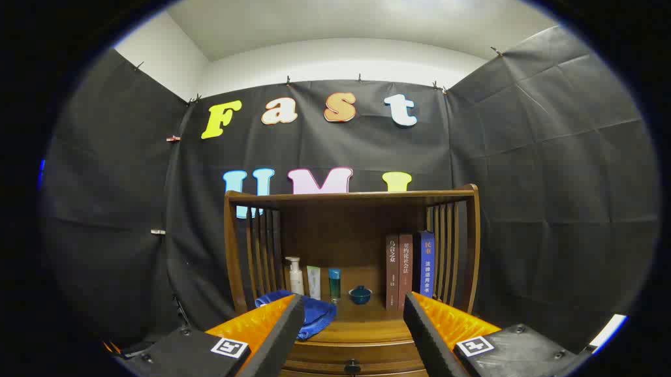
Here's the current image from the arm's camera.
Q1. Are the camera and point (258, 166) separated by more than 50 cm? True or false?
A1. True

